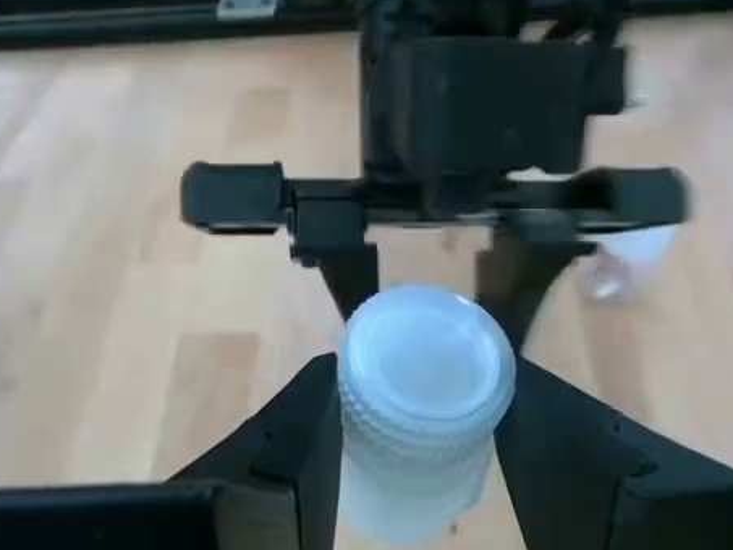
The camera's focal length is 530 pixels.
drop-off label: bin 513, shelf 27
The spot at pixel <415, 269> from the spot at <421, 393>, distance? 238 millimeters.
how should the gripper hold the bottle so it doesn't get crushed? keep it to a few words grip its sides gently
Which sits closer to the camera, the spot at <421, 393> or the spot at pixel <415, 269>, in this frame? The spot at <421, 393>.
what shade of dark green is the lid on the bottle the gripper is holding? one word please white
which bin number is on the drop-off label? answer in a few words bin 513
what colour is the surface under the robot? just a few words light wood brown
